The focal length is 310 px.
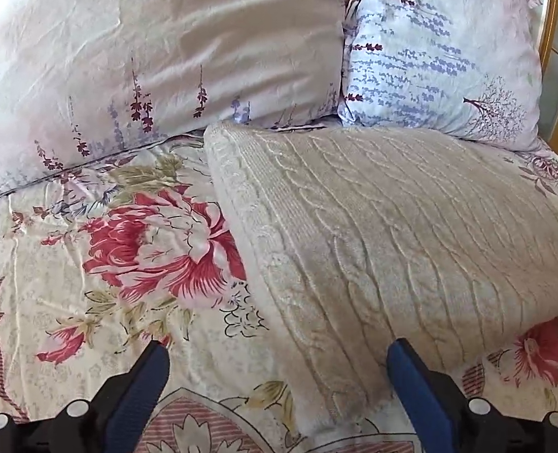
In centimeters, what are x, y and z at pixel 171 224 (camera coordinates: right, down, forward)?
(-7.5, -0.2, 20.9)

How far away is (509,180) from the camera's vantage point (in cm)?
20.6

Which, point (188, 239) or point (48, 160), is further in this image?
point (48, 160)

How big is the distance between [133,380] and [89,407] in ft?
0.06

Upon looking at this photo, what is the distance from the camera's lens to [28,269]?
0.551ft

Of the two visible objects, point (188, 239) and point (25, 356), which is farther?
point (188, 239)

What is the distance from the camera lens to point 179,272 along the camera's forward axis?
0.17 metres

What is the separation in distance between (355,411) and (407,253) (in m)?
0.07

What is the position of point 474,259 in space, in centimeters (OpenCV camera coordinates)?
(9.6, 1.3, 13.1)

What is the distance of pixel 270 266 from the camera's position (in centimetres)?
12.6

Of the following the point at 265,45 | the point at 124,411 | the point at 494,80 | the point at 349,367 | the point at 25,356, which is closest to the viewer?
the point at 124,411

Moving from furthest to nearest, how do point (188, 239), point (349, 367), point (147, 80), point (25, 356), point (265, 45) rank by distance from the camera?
point (265, 45) > point (147, 80) > point (188, 239) > point (25, 356) > point (349, 367)

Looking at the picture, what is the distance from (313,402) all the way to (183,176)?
0.21 metres

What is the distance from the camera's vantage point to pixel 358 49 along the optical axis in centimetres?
31.9

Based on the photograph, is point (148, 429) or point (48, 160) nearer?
point (148, 429)

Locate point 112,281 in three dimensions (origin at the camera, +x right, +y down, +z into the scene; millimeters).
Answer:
(-100, 31, 167)

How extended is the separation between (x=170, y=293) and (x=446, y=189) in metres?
0.17

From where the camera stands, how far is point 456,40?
0.994 feet

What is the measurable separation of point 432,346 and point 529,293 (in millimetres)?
67

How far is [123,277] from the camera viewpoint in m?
0.17

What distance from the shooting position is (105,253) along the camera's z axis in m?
0.18

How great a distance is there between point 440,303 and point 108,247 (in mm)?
199

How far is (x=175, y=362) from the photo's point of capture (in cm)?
13.1
